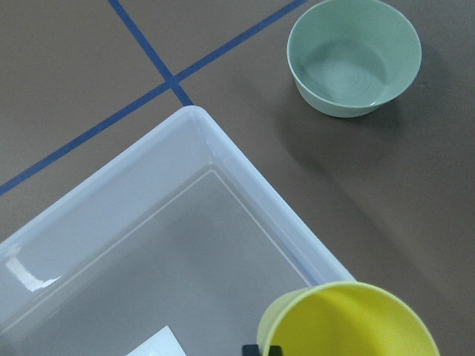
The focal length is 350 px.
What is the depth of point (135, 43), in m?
0.385
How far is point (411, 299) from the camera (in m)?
0.293
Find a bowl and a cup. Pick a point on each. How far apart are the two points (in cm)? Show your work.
Bowl: pixel (354, 55), depth ≈ 35.8 cm
Cup: pixel (349, 322), depth ≈ 21.2 cm
Difference in the image plane ≈ 22.4 cm
Depth difference = 35.8 - 21.2 = 14.6 cm
Straight-line distance = √(difference in the image plane² + depth difference²) = √(22.4² + 14.6²) = 26.7 cm
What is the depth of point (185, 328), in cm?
29.9
